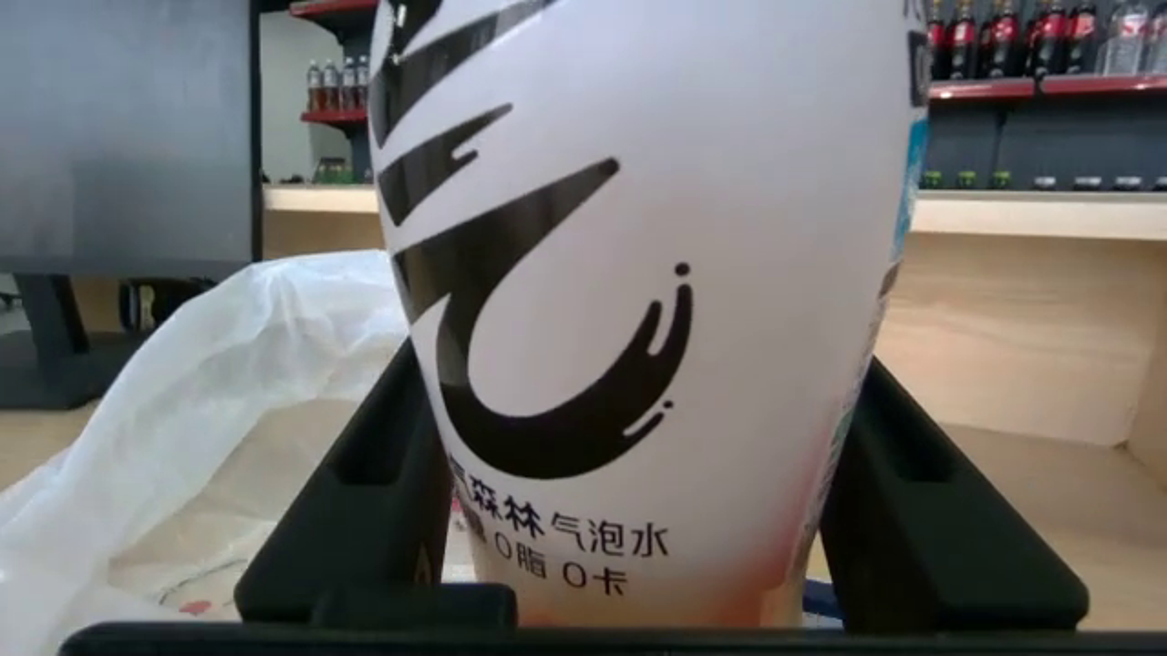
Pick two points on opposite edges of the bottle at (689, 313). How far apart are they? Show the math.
True span ≈ 5.6 cm
Opposite edges: (407, 313), (881, 313)
Apparent span = 881 − 407 = 474 px
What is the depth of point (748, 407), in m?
0.067
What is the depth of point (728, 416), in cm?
6.8
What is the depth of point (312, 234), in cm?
57.6
